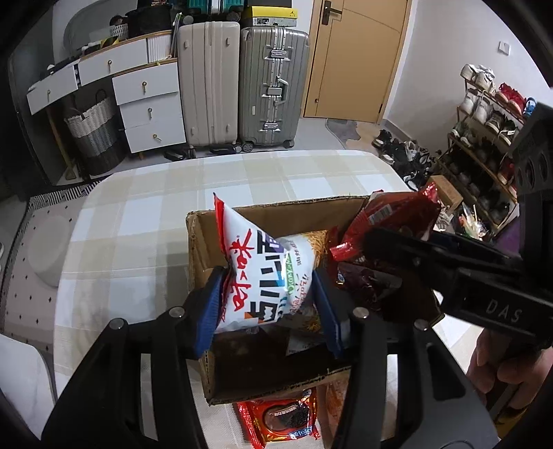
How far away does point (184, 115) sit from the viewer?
1100 millimetres

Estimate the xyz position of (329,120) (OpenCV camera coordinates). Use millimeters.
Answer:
(607, -1012, 1993)

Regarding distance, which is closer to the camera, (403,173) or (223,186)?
(223,186)

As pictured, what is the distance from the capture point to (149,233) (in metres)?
0.318

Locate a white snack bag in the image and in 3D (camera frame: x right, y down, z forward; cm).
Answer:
(263,273), at (-0.4, 3.0, 11.2)

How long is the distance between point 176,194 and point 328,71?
6.343 feet

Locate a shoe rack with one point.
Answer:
(484, 138)

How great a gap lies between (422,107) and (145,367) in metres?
2.665

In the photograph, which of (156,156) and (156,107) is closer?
(156,107)

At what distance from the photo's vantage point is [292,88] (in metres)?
1.105

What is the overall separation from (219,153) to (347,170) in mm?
1067

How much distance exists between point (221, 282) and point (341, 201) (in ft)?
0.583

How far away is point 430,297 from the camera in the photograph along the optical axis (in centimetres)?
16.2

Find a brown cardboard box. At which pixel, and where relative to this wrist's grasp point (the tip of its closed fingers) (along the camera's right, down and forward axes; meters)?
(277,214), offset (0.007, -0.038, 0.100)

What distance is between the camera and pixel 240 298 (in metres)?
0.106

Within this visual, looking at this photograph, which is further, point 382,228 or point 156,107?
point 156,107

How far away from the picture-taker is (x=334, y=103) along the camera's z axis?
187.1 cm

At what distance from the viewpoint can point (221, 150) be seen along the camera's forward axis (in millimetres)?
1317

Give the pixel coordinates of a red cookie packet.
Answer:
(283, 421)

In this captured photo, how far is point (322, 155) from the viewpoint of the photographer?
47.1cm

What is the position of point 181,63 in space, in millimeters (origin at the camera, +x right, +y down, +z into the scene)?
(-477, -833, 848)
